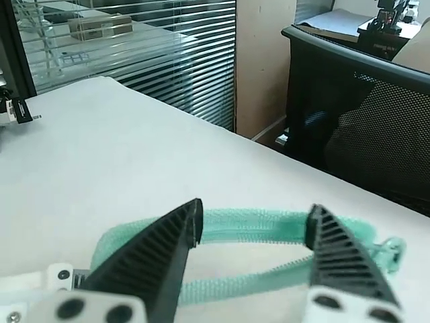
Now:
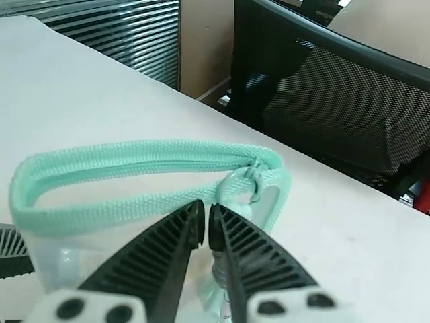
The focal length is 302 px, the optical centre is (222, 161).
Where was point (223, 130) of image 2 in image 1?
[283, 171]
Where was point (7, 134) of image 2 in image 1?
[83, 183]
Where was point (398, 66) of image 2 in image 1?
out of view
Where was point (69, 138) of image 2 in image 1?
[137, 184]
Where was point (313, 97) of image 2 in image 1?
[379, 132]
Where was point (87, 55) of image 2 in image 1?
[152, 107]
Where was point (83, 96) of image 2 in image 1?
[149, 144]
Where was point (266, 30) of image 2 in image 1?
[323, 69]
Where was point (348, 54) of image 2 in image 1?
[416, 85]
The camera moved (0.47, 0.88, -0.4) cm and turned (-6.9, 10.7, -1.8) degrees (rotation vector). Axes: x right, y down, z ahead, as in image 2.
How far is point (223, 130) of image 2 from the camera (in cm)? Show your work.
In image 1: (283, 171)
Lens distortion: small
Corrected for the turn = (283, 171) rotated by (6.9, -10.7, 1.8) degrees = (226, 136)
Parallax in y = 136 − 130 = 6 px, too small to triangulate
Depth ≈ 51.0 cm
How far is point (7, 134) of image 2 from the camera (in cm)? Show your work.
In image 1: (83, 183)
Lens distortion: small
Corrected for the turn = (83, 183) rotated by (6.9, -10.7, 1.8) degrees = (7, 141)
Parallax in y = 141 − 134 = 7 px, too small to triangulate
Depth ≈ 39.7 cm
